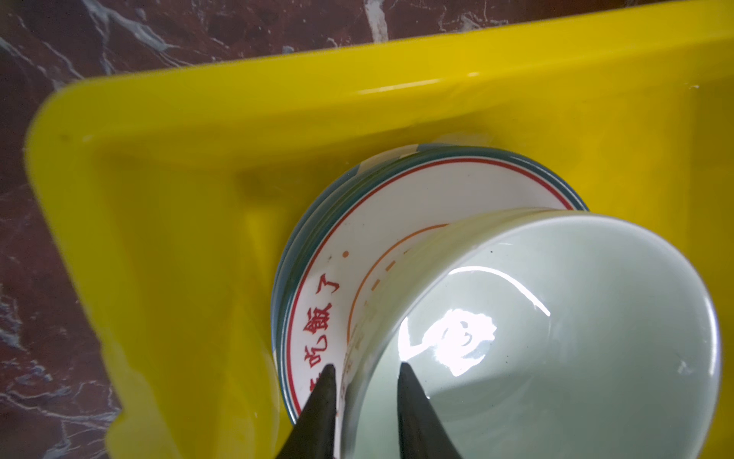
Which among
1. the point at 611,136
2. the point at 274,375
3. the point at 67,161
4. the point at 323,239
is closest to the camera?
the point at 67,161

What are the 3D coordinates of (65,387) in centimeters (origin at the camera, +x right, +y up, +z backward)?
(-18.6, -9.2, -15.9)

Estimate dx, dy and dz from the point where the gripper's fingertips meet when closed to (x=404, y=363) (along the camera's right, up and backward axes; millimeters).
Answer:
(14, 6, 3)

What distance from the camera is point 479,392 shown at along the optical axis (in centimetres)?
14.5

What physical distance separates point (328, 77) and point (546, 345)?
165 mm

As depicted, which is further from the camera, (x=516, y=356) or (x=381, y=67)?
(x=516, y=356)

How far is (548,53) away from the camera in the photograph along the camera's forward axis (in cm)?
7.4

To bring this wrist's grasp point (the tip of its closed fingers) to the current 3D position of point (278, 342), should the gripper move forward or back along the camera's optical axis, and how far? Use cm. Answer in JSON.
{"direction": "forward", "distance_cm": 3.7}

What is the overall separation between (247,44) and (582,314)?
0.227 m

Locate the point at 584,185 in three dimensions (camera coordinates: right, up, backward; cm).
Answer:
(16.1, 3.0, -19.1)

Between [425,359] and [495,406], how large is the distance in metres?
0.049

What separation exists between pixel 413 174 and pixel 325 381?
92mm

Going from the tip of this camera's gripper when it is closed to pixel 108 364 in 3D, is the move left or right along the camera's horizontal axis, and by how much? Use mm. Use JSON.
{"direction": "left", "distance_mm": 67}

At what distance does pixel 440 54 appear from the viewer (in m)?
0.068

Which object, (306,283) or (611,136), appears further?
(611,136)

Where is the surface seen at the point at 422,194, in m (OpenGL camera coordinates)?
(0.029, 0.016, -0.135)

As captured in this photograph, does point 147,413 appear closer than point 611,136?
Yes

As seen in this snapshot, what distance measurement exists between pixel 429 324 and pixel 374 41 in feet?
0.522

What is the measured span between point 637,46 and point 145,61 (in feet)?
0.706

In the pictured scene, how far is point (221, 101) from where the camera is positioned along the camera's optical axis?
0.062m

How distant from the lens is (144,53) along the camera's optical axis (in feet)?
0.458

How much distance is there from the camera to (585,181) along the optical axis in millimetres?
190

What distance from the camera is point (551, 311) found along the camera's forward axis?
14.0 cm

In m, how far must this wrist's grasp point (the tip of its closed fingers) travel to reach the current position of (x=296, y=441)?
0.036

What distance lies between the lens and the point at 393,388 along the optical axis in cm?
12.6

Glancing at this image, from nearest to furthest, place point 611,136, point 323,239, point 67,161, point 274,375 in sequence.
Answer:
point 67,161 → point 323,239 → point 274,375 → point 611,136

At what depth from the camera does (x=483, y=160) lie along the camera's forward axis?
13.2 cm
